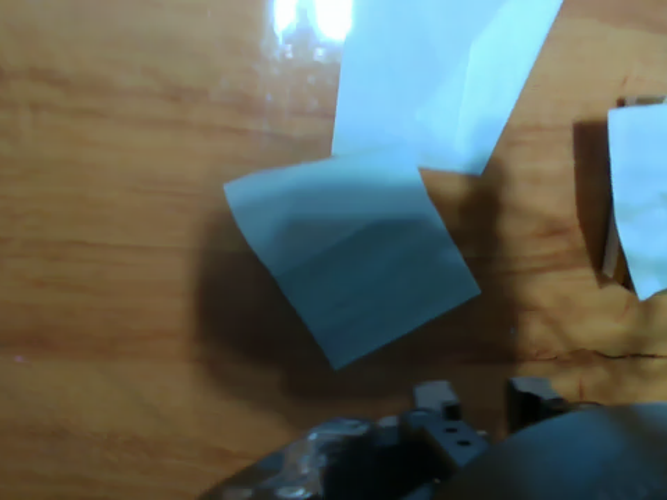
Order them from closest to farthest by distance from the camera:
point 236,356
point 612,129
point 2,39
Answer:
1. point 612,129
2. point 2,39
3. point 236,356

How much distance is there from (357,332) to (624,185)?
0.194m

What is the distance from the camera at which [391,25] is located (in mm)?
383

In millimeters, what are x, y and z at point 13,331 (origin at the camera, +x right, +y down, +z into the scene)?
(-209, 53, 428)

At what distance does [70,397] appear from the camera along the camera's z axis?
1.447ft

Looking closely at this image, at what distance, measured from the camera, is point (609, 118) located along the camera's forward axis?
0.345m

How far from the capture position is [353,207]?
1.344 feet

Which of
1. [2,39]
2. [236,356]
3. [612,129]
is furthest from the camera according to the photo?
[236,356]

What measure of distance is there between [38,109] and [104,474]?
25.2 cm

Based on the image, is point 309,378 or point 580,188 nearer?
point 580,188

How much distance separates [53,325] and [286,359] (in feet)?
0.505

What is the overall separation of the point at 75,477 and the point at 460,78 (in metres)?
0.380

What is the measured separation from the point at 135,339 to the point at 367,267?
6.41 inches

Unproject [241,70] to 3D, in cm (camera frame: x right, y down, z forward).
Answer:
(-5.6, -11.0, 38.9)

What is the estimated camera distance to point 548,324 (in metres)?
0.436

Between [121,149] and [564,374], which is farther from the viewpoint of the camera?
[564,374]

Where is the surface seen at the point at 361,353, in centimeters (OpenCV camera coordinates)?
(2.0, 7.2, 43.7)

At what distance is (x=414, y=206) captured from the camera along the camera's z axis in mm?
410

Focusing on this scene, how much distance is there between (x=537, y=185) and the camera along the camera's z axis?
16.16 inches

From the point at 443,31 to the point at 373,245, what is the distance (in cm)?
14.1

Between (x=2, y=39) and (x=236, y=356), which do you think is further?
(x=236, y=356)

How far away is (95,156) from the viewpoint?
0.400m

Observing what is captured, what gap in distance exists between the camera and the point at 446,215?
414 millimetres
